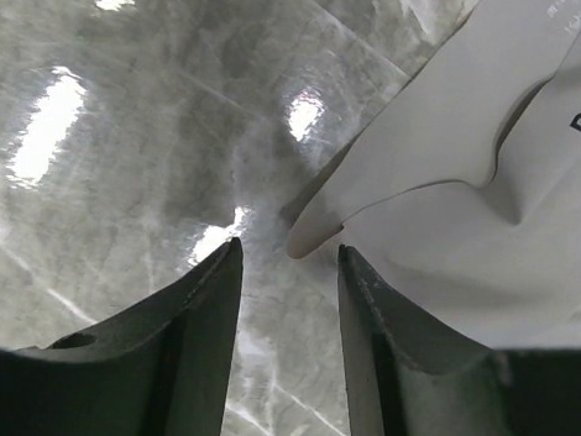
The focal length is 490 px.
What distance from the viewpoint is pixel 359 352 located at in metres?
0.088

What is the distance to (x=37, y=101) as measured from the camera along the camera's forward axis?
13.4 centimetres

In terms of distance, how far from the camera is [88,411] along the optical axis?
5.3 centimetres

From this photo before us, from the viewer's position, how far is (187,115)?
143 millimetres

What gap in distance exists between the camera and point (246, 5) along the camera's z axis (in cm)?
13.2

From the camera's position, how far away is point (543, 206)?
18.2 centimetres

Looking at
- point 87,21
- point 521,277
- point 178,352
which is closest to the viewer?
point 178,352

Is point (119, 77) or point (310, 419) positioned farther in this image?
point (310, 419)

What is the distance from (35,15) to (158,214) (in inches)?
2.56

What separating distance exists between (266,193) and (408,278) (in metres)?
0.065

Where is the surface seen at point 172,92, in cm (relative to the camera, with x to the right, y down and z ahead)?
(-3.4, -3.6, 13.9)

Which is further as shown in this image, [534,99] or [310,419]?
[310,419]

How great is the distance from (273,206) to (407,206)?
0.048 metres

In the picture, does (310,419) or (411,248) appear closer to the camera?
(411,248)

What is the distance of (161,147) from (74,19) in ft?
0.135

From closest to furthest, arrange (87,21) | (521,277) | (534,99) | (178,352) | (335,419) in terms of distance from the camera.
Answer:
(178,352) < (87,21) < (534,99) < (521,277) < (335,419)

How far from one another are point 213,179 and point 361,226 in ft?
0.179

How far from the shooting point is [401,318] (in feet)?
0.291

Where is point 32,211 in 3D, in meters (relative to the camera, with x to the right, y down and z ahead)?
(-0.078, -0.002, 0.149)

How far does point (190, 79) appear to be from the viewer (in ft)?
0.455

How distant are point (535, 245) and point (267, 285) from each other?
0.108 meters

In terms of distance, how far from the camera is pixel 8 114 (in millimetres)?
134

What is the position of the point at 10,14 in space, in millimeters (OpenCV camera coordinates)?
(-71, -52, 123)
